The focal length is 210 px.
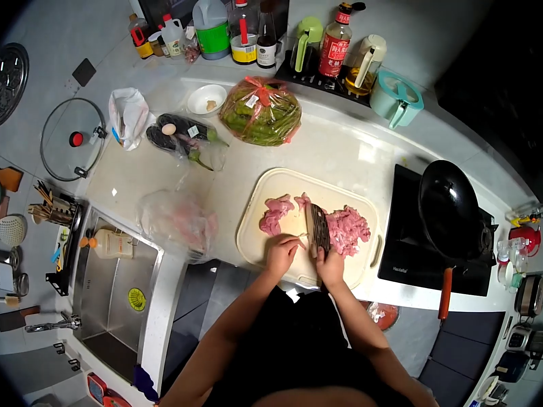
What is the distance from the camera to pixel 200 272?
145.7cm

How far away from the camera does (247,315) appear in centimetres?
40.3

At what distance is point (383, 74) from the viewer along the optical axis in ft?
1.467

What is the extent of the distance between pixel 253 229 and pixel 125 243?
64.2cm

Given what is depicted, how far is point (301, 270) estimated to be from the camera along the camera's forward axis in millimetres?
586

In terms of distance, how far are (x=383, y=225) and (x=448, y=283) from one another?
306 mm

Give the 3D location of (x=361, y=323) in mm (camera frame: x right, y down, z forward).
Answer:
(185, 250, 354)

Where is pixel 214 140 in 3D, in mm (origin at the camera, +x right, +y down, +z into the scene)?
(-196, -214, 673)

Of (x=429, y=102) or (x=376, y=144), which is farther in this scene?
(x=376, y=144)

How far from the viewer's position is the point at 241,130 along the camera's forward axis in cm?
65.0

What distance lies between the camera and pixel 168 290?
23.25 inches

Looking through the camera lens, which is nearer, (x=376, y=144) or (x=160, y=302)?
(x=160, y=302)

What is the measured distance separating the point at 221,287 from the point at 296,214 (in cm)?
99.5

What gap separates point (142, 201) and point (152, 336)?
0.488 metres

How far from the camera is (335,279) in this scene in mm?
471

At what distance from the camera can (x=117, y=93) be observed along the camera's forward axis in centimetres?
55.1

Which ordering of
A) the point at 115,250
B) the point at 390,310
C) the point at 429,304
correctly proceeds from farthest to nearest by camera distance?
the point at 390,310 → the point at 115,250 → the point at 429,304

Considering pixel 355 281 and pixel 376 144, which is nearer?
pixel 355 281

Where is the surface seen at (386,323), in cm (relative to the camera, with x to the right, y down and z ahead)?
(74.6, 78.4, 104.8)

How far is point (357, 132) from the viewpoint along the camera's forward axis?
0.732 meters

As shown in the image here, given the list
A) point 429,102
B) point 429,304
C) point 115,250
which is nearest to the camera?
point 429,102

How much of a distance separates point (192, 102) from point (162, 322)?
80.9 cm

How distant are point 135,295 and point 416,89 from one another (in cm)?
137.2
